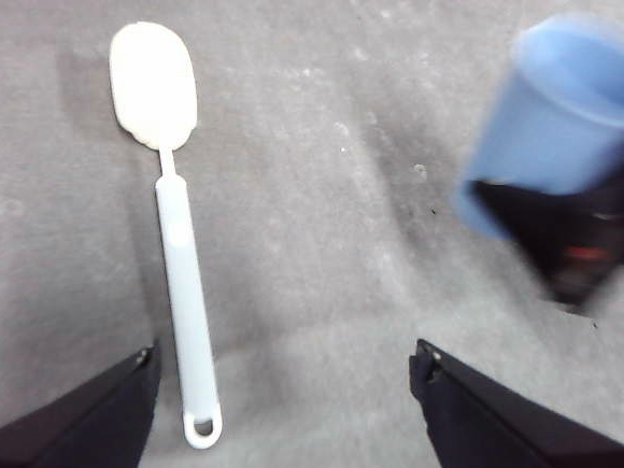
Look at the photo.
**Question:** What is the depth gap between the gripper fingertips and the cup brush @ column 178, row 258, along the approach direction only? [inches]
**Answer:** 6.1 inches

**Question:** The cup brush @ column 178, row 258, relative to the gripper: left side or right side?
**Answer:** Left

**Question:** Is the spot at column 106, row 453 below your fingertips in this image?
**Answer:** Yes

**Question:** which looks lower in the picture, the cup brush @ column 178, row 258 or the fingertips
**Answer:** The fingertips

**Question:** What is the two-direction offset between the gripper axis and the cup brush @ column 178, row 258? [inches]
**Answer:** Left by 2.6 inches, down by 1.1 inches

